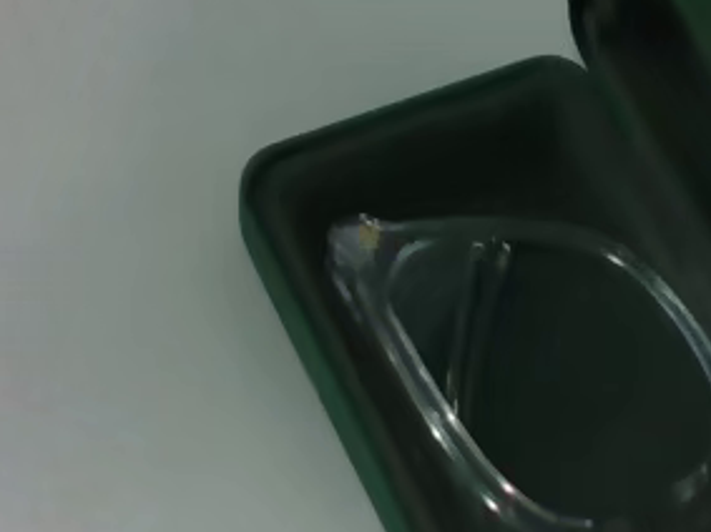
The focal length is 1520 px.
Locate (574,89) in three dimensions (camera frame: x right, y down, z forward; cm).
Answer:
(3.8, -3.1, 26.3)

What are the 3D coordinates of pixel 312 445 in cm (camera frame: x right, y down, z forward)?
(-0.7, 2.9, 25.0)

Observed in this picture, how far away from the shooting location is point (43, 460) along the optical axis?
245mm

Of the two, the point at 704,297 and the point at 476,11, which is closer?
the point at 704,297

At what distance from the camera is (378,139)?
0.259 meters

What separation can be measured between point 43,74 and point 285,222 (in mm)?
59

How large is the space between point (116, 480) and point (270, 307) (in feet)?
0.129

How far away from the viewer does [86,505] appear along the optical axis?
0.792 ft

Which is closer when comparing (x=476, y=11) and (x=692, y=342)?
(x=692, y=342)

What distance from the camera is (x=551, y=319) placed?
24.4 cm

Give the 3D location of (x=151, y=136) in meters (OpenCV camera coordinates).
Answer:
(-0.036, -0.023, 0.276)

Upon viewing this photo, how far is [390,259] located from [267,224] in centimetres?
2.1

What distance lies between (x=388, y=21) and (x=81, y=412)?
0.097m

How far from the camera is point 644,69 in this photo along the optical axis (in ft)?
0.757

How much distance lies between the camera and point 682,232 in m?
0.246

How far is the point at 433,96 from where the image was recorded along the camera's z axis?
0.856 ft

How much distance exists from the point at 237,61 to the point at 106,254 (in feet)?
0.153

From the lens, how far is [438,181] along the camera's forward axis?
0.256 meters

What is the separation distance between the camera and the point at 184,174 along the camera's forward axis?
0.272 metres
